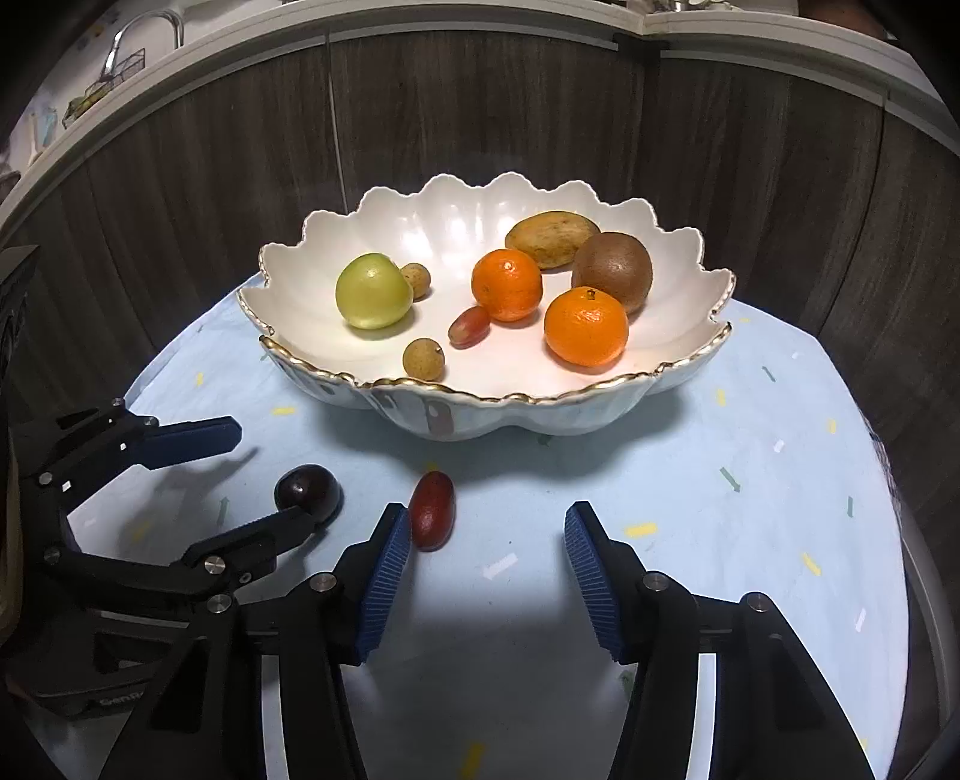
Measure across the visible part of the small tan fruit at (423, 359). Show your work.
Actual size ≈ 2.1 cm
Opposite edges: (402, 359), (444, 359)
Apparent size = 444 - 402 = 42 px
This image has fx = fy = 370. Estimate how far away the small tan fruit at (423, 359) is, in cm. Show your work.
Depth = focal length * actual size / apparent size = 370 * 2.1 / 42 = 18.5 cm
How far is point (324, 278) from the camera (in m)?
0.232
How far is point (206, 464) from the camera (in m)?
0.161
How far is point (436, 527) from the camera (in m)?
0.134
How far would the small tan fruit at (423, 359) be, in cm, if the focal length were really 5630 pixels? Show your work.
Depth = focal length * actual size / apparent size = 5630 * 2.1 / 42 = 281.5 cm
